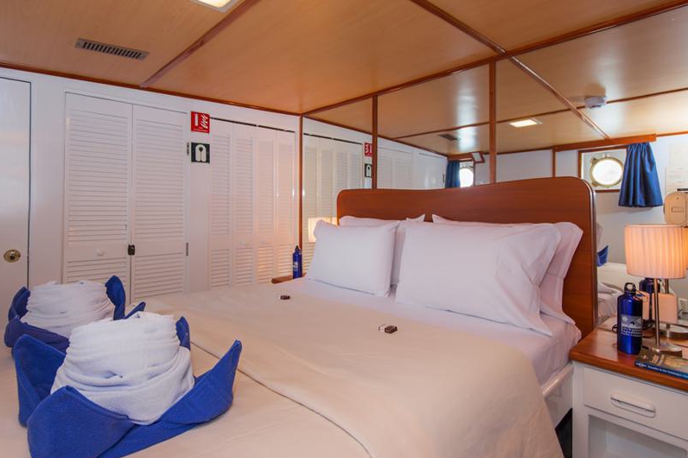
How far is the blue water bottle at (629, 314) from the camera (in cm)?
138.6
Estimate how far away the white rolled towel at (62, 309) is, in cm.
124.4
